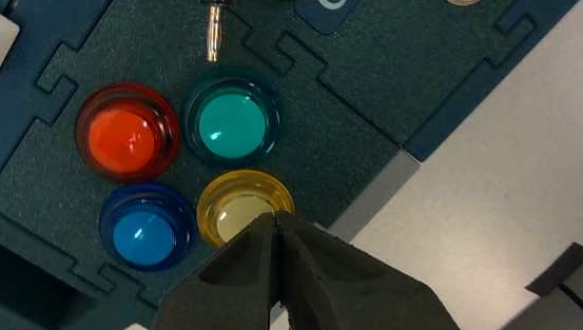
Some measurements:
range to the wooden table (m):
Not found.
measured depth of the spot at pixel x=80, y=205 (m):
0.148
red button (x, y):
x=127, y=133
